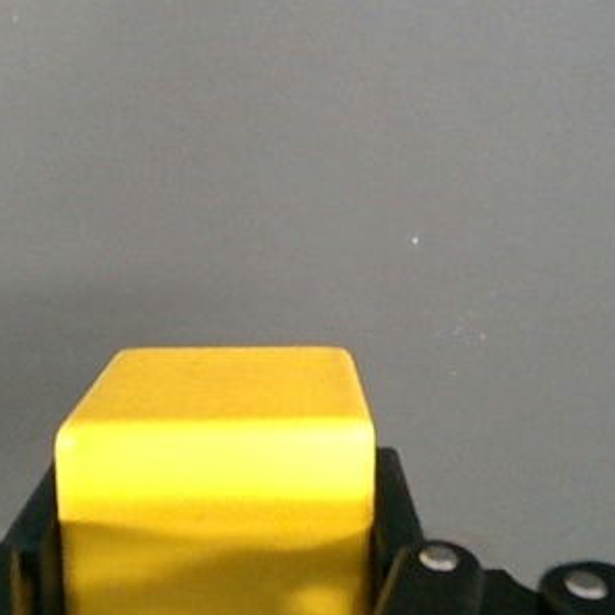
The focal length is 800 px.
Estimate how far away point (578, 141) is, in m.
0.535
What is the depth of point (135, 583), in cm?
12.2
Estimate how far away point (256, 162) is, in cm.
53.8
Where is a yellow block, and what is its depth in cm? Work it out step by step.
Position in the image: (213, 467)
Opposite edges: (62, 529), (370, 529)
Size in pixels = 370 - 62 = 308 px
Actual size ≈ 4.7 cm
Distance = focal length * actual size / size in pixels = 800 * 4.7 / 308 = 12.2 cm
